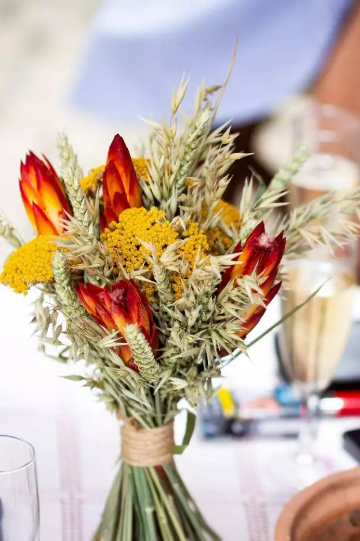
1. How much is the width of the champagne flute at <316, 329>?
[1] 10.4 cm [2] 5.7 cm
2
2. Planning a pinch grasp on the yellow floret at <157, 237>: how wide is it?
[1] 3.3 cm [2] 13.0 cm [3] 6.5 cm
3
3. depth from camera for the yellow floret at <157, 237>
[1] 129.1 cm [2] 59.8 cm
2
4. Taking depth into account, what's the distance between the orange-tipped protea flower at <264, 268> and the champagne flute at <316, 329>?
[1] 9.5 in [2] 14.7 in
1
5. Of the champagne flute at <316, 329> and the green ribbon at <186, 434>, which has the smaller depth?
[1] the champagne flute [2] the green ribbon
2
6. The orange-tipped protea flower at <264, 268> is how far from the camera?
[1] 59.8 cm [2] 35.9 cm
1
